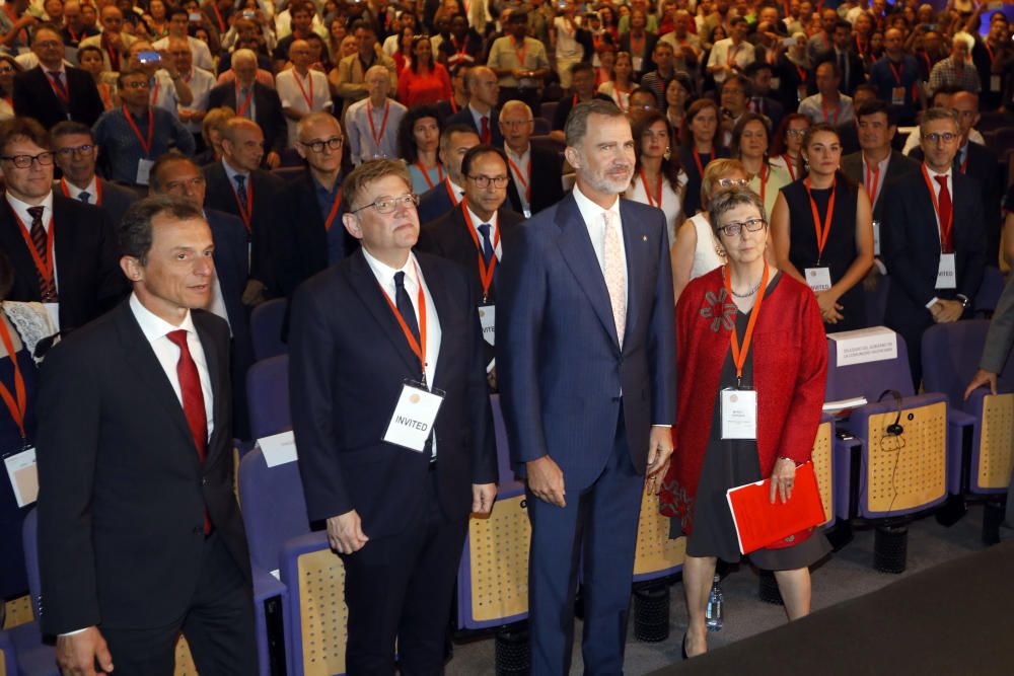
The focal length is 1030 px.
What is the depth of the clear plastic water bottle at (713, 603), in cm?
373.4
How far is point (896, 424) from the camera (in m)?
3.914
